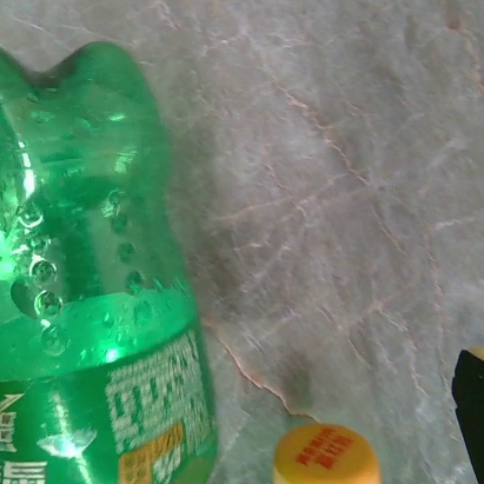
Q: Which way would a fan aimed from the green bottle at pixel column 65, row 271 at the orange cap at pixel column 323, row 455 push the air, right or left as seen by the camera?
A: Right.
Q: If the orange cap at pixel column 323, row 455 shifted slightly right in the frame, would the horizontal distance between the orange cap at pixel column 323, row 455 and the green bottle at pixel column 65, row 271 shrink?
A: No.
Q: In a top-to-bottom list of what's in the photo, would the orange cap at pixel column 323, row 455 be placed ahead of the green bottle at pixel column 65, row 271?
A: No.
